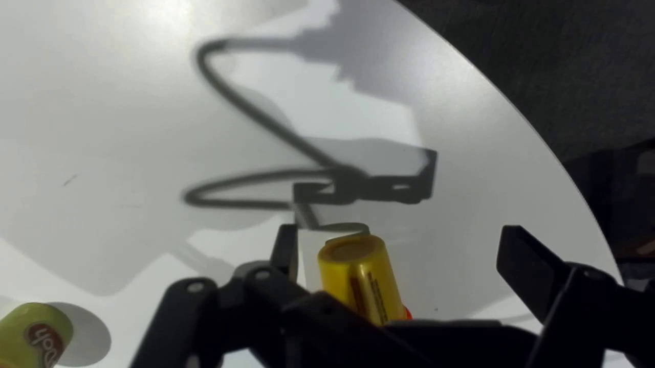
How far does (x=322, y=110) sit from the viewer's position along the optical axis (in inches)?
7.52

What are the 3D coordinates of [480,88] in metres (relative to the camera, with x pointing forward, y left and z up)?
(0.191, -0.077, 0.050)

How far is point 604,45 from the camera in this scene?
34.91 inches

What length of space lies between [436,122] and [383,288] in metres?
0.090

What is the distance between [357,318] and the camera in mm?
90

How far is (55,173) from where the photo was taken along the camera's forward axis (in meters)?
0.196

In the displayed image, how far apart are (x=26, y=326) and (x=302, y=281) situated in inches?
6.14

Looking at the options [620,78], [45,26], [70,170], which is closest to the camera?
[45,26]

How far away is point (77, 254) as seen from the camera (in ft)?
0.710

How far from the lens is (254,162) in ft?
0.657

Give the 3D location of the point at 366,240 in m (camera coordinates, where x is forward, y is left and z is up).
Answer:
(0.208, -0.021, -0.030)

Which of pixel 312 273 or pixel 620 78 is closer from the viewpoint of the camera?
pixel 312 273

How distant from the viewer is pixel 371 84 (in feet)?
0.613

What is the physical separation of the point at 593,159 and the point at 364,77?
3.516 feet

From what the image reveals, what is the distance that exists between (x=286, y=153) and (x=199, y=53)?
0.207 ft

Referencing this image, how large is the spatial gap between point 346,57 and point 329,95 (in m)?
0.020

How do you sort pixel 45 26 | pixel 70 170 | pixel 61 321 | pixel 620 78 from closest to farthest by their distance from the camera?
1. pixel 45 26
2. pixel 70 170
3. pixel 61 321
4. pixel 620 78

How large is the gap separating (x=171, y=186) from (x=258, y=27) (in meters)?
0.095

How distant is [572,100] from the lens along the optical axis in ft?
3.074

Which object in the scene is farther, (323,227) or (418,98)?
(323,227)

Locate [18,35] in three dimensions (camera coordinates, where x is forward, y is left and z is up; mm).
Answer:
(168, 139, 68)

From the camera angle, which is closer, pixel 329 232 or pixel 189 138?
pixel 189 138

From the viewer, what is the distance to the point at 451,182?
0.212m
